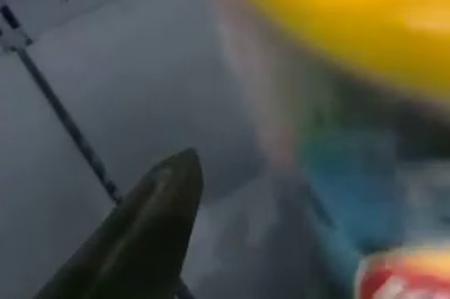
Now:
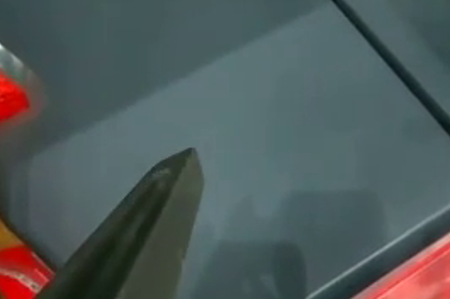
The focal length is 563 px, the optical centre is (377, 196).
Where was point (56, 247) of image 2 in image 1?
out of view
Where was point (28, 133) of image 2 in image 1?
out of view
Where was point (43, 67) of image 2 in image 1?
out of view
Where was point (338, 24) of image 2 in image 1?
hidden
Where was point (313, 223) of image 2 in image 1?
out of view
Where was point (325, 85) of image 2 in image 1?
out of view
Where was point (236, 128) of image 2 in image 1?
out of view
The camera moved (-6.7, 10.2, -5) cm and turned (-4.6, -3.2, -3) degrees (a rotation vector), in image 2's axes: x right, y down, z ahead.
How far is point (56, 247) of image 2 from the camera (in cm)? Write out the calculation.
Same point in image 1: out of view, so can't triangulate
Estimated depth ~ 24.2 cm
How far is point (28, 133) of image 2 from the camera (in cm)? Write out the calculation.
Same point in image 1: out of view, so can't triangulate
Estimated depth ~ 26.5 cm
